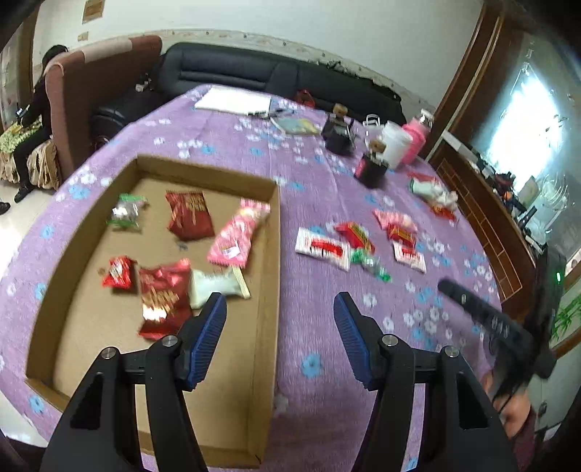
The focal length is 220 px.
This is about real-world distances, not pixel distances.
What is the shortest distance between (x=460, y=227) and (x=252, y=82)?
138.9cm

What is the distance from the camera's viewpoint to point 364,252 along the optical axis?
0.910 ft

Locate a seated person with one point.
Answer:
[32,120]

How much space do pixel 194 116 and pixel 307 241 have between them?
1.256 ft

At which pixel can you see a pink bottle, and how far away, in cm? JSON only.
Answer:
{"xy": [417, 136], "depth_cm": 50.6}

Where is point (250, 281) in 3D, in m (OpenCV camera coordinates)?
(-0.030, 0.042, 0.220)

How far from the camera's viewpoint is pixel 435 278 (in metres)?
0.310

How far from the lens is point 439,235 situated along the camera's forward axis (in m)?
0.387

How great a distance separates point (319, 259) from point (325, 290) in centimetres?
4.2

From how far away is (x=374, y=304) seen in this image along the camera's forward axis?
9.72 inches

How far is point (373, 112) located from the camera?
130.8 centimetres

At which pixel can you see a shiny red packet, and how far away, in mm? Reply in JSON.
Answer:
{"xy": [161, 296], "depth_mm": 161}

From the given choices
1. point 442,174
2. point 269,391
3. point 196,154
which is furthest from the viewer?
point 442,174

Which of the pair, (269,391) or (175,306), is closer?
(269,391)

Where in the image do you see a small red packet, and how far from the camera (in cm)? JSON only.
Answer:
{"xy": [118, 272], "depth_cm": 16.5}

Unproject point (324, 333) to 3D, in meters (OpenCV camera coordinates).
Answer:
(0.044, 0.096, 0.208)

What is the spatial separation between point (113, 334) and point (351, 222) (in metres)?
0.335

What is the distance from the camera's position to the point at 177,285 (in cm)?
17.2

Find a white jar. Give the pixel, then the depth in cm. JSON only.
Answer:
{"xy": [393, 146], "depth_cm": 46.5}

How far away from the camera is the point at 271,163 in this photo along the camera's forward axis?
0.367m

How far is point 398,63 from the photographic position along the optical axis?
1.149m

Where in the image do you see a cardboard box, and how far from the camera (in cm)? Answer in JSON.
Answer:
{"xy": [269, 326], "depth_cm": 17.5}

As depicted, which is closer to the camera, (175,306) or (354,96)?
(175,306)
